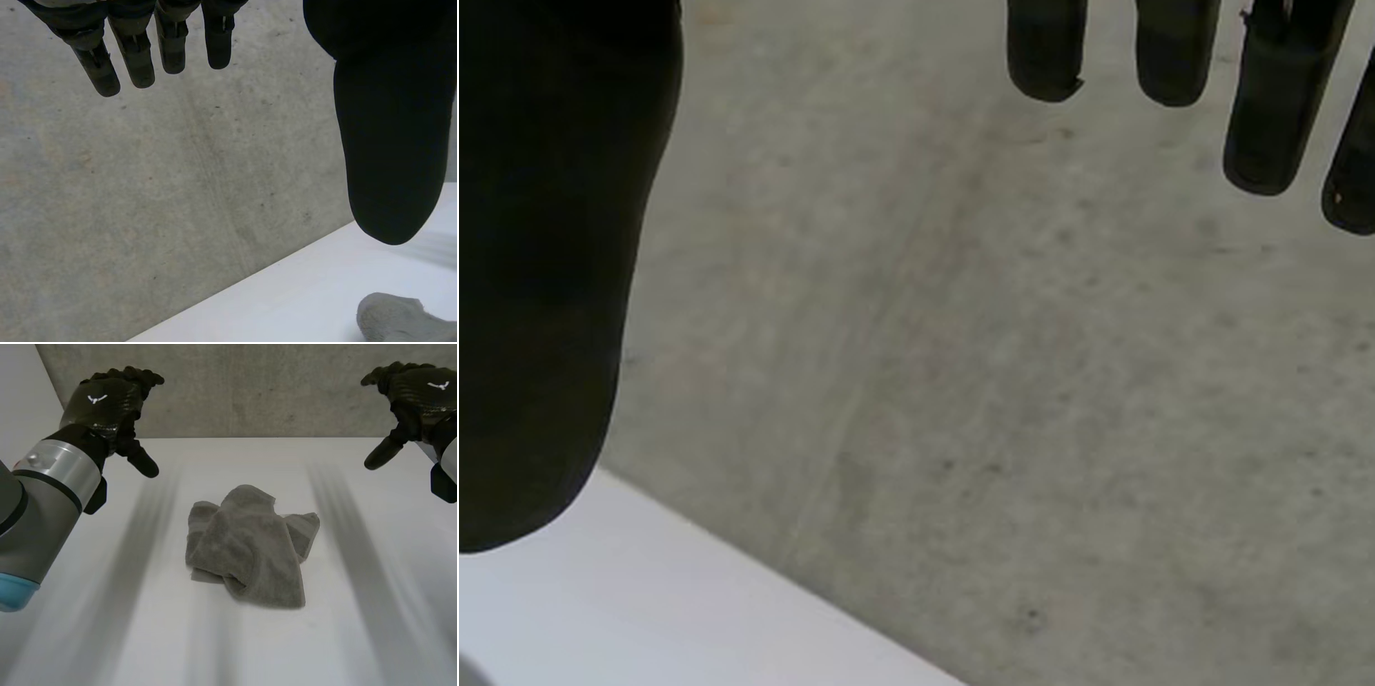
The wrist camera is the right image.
Find the distance between point (957, 573) and the camera.
Answer:
69.4 centimetres
How far back from the lens is point (1151, 680)?
Answer:
63.5 centimetres
So is point (979, 481) further from the camera than 100 centimetres, would you say?
Answer:
nope
What's the camera depth reading for point (1028, 379)?
Answer:
67.7 centimetres
Which one is less deep in the scene, point (1309, 261) or point (878, 14)?
Answer:
point (1309, 261)
Tell me the distance from the viewpoint to point (676, 334).
Answer:
79.6 centimetres
